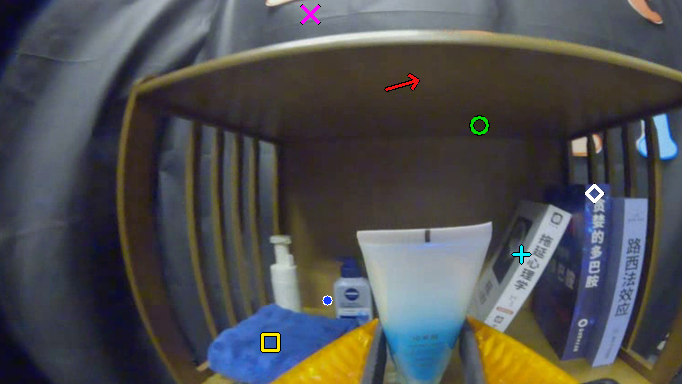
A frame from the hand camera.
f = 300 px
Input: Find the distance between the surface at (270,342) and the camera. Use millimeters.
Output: 312mm
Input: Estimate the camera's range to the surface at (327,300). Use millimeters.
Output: 547mm
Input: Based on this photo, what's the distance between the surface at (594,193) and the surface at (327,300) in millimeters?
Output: 495mm
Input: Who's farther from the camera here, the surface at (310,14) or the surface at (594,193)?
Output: the surface at (310,14)
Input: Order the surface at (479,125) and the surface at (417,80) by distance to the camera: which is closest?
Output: the surface at (417,80)
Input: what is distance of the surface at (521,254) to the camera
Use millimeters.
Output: 318mm
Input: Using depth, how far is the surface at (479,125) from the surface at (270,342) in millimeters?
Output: 440mm
